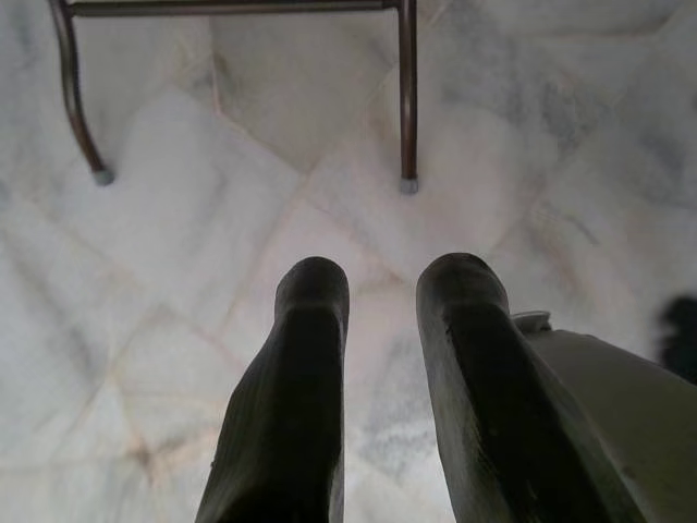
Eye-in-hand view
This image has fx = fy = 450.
The depth at the spot at [220, 367] is 64 cm.
The real-world distance between the spot at [102, 112] and the spot at [586, 133] is approximately 68 cm.
From the lens, the spot at [384, 389] is about 61 cm away.
The spot at [587, 317] lies at roughly 58 cm from the camera.
As the crow flies, the spot at [607, 327] to the spot at [220, 367] is 54 cm.
The photo places the spot at [607, 327] at a depth of 58 cm.
The spot at [102, 112] appears at a camera distance of 65 cm.
As the crow flies, the spot at [587, 317] to the spot at [596, 291] is 4 cm.
